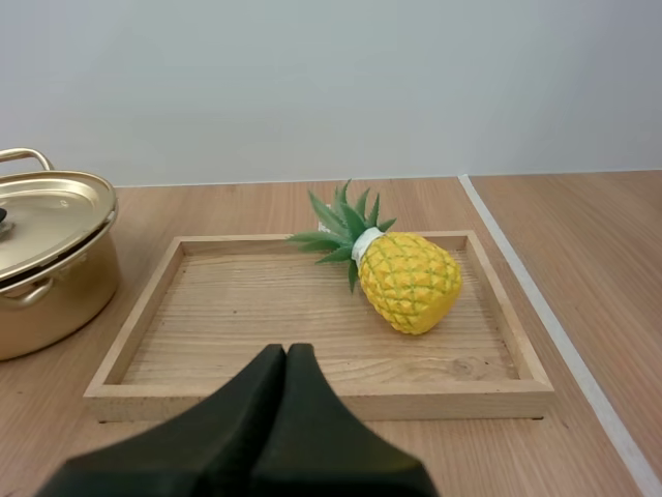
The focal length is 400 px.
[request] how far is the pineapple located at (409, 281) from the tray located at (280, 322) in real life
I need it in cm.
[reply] It's about 9.9 centimeters.
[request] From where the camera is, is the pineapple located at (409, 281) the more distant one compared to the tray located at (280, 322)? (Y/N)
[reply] N.
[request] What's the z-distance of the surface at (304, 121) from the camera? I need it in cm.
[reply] It's 43.9 centimeters away.
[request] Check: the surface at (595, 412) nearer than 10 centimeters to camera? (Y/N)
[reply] N.
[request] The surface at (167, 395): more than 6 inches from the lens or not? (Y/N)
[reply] Y.
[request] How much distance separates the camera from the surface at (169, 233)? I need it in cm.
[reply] 39.8 centimeters or so.
